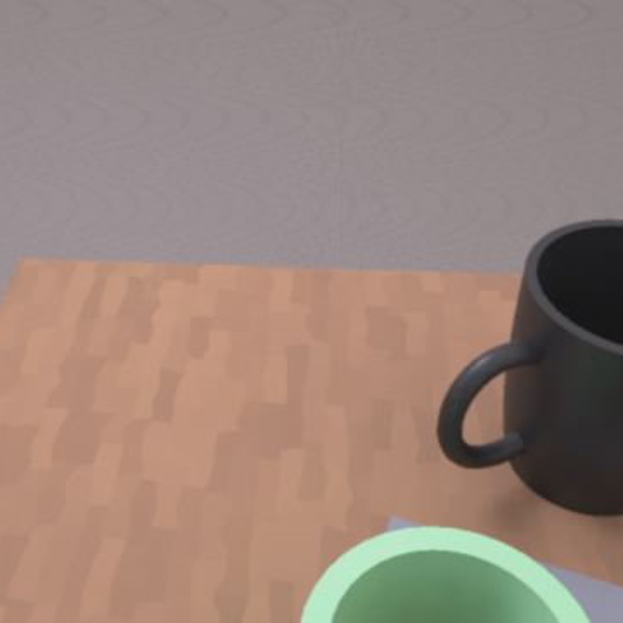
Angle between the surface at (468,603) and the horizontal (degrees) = 90°
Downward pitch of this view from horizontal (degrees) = 41°
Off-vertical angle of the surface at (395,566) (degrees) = 0°
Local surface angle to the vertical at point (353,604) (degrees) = 0°
